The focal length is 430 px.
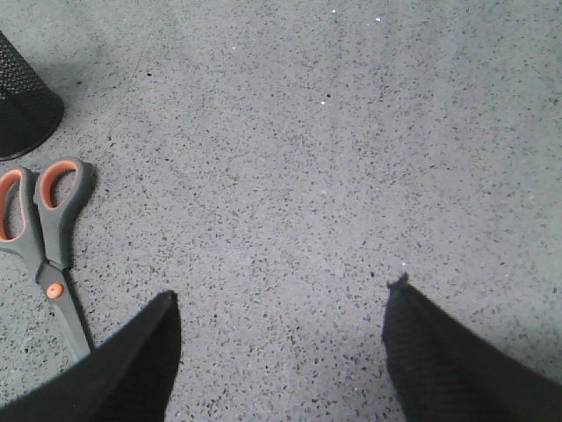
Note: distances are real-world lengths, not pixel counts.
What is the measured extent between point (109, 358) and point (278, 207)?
0.703 feet

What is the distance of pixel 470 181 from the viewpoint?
0.28m

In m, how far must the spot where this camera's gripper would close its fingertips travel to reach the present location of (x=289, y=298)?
0.14

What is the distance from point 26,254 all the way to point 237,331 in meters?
0.16

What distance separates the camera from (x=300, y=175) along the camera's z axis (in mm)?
303

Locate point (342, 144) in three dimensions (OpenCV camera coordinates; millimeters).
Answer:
(42, -42, 312)

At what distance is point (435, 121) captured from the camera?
30.7 centimetres

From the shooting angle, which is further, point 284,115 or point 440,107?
point 284,115

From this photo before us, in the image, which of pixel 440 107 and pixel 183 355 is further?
pixel 440 107

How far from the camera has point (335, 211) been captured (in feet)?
0.93

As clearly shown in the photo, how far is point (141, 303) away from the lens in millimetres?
272

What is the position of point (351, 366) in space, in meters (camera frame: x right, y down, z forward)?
(0.036, 0.087, 0.229)

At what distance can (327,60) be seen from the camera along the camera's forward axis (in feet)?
1.20

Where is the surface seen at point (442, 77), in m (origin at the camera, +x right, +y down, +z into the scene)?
(0.120, -0.094, 0.329)

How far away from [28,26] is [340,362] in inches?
19.26

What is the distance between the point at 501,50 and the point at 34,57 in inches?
17.28

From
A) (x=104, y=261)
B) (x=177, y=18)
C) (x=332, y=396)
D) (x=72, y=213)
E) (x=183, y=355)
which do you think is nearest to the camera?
(x=183, y=355)

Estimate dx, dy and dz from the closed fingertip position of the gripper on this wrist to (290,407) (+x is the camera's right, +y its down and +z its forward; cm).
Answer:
(0.2, 7.4, 10.7)

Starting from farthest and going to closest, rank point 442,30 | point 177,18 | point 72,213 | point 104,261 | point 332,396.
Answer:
point 177,18 → point 442,30 → point 72,213 → point 104,261 → point 332,396

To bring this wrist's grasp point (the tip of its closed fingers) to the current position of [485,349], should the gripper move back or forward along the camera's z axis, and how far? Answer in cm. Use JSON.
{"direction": "back", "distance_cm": 3.7}

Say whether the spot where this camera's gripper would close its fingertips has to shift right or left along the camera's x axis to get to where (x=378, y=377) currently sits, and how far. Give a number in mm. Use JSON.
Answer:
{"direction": "right", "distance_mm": 48}

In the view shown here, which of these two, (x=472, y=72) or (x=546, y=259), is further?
(x=472, y=72)

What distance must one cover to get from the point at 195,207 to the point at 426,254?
0.16m

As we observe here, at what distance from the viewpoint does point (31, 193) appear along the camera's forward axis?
32.6cm

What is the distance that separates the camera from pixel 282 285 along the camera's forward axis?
10.28 inches

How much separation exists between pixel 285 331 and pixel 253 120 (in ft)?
0.56

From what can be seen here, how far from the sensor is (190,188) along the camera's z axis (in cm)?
31.5
